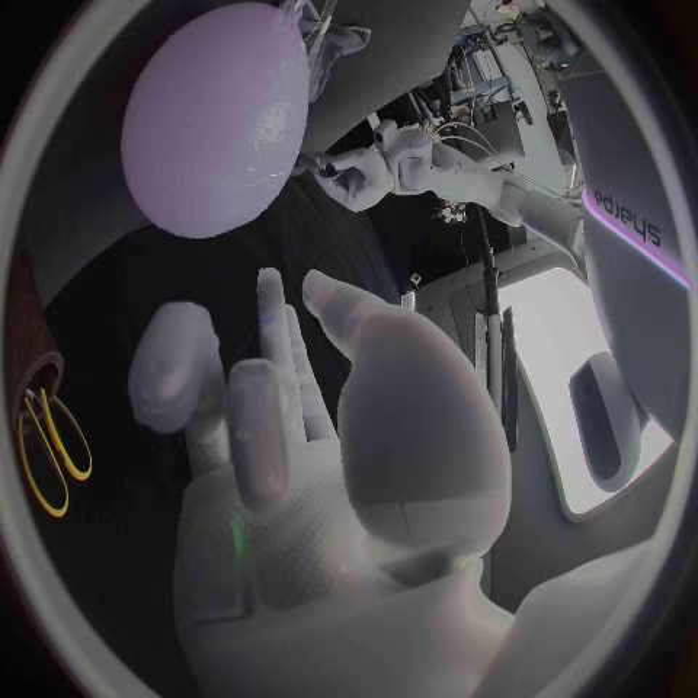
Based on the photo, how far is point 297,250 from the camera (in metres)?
1.08

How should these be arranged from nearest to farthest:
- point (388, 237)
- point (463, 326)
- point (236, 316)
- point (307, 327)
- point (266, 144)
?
point (266, 144)
point (236, 316)
point (307, 327)
point (463, 326)
point (388, 237)

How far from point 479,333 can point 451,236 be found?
2493 mm

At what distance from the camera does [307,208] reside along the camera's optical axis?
126.6cm

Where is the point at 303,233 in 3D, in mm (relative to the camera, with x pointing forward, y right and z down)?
(1167, -265, -599)

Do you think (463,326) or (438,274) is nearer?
(463,326)

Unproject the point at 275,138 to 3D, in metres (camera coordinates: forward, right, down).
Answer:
(0.106, -0.050, -0.122)

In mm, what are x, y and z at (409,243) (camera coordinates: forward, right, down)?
(2660, 972, -1257)

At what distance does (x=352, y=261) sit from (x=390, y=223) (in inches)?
52.29

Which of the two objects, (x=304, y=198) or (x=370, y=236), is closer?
(x=304, y=198)

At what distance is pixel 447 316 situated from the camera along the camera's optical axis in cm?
222.9

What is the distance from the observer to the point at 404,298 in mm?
3085

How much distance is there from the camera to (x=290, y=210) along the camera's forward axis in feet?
3.58

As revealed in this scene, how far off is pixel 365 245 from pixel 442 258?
1319 mm

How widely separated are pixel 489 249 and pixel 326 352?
0.92 meters

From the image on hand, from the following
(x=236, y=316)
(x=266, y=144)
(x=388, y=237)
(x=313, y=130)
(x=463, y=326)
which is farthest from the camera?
(x=388, y=237)

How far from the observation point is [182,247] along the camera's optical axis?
1.692 feet

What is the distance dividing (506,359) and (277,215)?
1192 millimetres

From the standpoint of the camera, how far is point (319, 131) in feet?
1.40

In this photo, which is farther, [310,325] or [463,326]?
[463,326]

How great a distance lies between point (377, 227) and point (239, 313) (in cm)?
254.7

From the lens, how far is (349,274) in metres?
1.63

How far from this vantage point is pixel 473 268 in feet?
7.87
